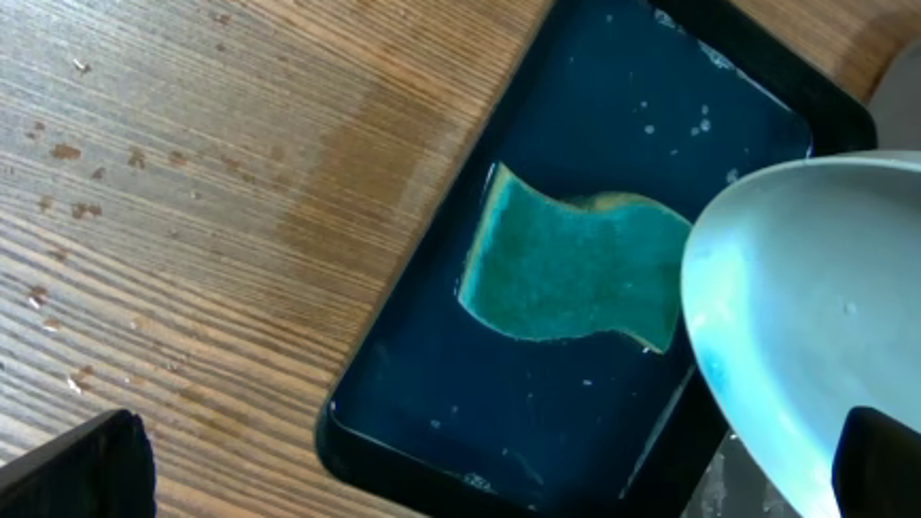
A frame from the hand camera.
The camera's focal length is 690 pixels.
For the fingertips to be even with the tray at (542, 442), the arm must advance 195 millimeters.
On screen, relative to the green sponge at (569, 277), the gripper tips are lower.
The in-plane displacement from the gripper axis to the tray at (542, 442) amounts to 25 millimeters to the right and 195 millimeters down.
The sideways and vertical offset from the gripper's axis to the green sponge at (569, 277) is 35 millimeters to the right and 96 millimeters down.
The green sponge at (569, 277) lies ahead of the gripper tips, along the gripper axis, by 197 millimeters.
